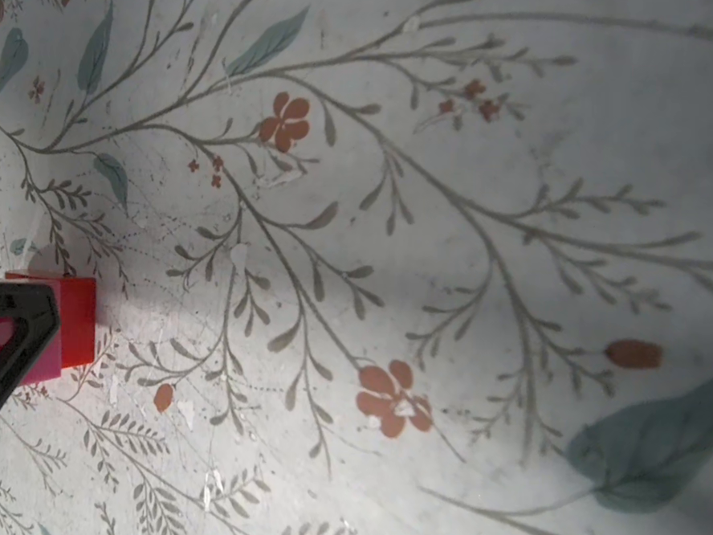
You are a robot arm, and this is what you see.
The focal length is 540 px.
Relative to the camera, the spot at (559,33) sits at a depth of 13.1 centimeters.
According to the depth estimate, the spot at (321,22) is 15.2 centimeters from the camera.
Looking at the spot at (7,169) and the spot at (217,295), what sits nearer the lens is the spot at (217,295).
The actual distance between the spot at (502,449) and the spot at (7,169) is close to 22.0 centimeters.
